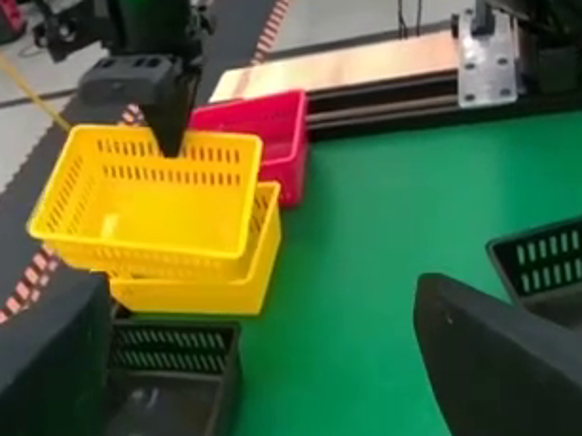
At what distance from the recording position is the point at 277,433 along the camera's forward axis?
42.7 cm

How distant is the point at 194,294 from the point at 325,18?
99.92 inches

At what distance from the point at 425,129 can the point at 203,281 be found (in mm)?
285

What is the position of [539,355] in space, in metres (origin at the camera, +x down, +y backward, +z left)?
(0.016, -0.078, -0.029)

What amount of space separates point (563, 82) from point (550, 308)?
23.4 cm

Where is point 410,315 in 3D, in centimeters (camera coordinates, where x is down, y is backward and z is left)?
(7.2, -47.1, -8.5)

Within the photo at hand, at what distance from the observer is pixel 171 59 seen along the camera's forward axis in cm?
41.5

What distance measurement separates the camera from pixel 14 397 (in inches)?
2.57

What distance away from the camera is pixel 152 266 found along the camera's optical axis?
0.443 metres

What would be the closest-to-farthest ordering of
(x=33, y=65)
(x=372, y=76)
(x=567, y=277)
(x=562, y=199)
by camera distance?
1. (x=567, y=277)
2. (x=562, y=199)
3. (x=372, y=76)
4. (x=33, y=65)

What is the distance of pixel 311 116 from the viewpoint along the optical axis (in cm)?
68.7

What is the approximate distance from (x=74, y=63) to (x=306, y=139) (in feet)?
10.079

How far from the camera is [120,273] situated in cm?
48.3

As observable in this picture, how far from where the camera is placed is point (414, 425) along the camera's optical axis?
40.8cm

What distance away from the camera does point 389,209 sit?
55.7 cm

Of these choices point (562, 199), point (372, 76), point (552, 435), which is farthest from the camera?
point (372, 76)

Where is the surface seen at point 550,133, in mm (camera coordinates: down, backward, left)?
(-74, -571, -224)

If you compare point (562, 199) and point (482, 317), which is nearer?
point (482, 317)

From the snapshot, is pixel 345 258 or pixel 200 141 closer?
pixel 200 141

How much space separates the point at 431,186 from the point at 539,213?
9.1 cm

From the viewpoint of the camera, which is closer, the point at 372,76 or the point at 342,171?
the point at 342,171

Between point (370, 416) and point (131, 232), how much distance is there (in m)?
0.230

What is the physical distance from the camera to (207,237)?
1.592 ft
